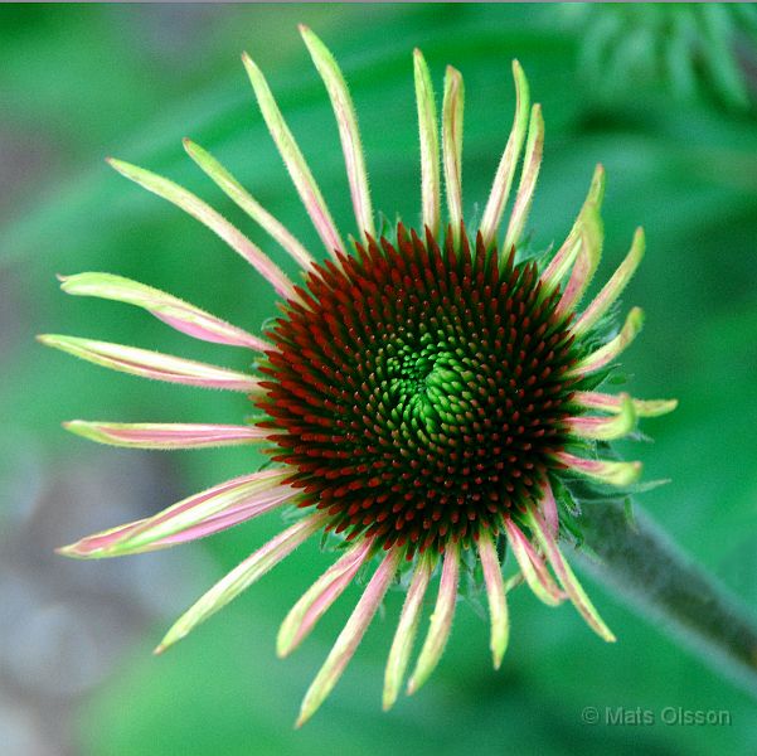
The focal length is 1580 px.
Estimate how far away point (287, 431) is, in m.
0.139
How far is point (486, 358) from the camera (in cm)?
13.0
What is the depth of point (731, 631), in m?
0.138
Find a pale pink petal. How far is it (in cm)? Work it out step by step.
Location: (188, 515)
Endpoints: (69, 556), (289, 473)
Apparent size = √((289 − 69)² + (556 − 473)²) = 235 px
Real size ≈ 1.9 cm
Distance = focal length × real size ÷ apparent size = 1580 × 1.9 ÷ 235 = 12.8 cm
